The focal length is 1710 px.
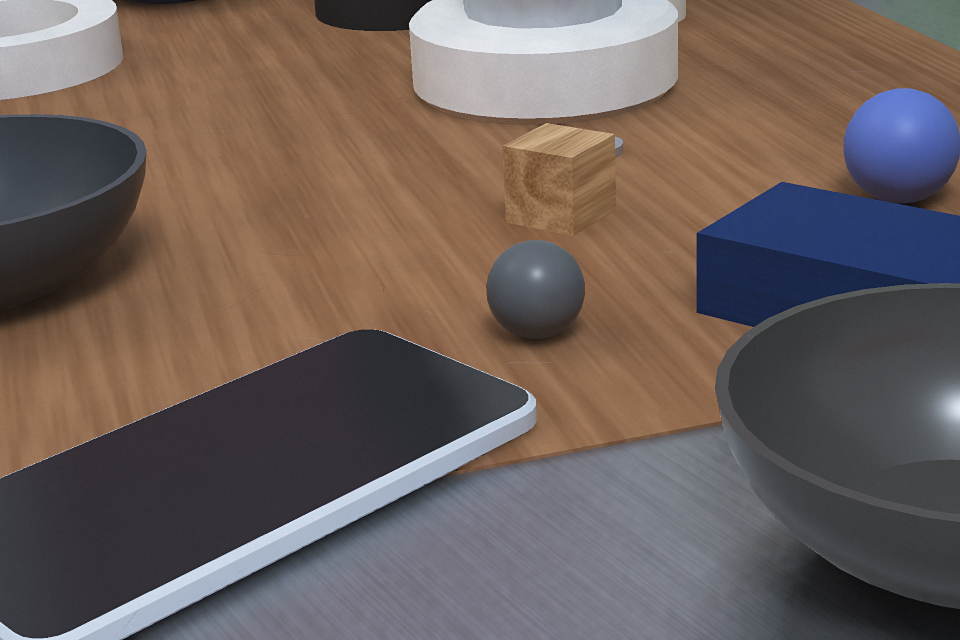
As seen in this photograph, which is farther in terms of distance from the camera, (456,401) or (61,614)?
(456,401)

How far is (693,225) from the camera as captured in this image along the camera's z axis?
591 mm

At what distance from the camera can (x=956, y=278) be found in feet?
1.55

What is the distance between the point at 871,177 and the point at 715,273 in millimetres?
101

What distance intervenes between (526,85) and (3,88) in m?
0.25

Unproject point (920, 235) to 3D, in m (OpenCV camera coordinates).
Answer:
(0.130, -0.025, 0.503)

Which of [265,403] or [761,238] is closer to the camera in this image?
[265,403]

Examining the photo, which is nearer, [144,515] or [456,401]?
[144,515]

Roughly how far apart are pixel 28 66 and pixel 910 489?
1.632 feet

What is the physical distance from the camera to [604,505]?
1.393ft

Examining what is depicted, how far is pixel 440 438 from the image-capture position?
44.1cm

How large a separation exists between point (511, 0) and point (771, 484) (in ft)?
1.26

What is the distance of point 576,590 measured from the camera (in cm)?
39.1

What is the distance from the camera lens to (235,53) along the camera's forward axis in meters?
0.83

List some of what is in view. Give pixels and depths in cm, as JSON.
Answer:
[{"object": "ball", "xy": [535, 289], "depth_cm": 49.5}]

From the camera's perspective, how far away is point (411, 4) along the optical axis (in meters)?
0.85

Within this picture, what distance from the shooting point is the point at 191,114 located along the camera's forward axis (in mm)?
740

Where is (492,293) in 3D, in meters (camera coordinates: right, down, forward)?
(0.004, -0.008, 0.503)
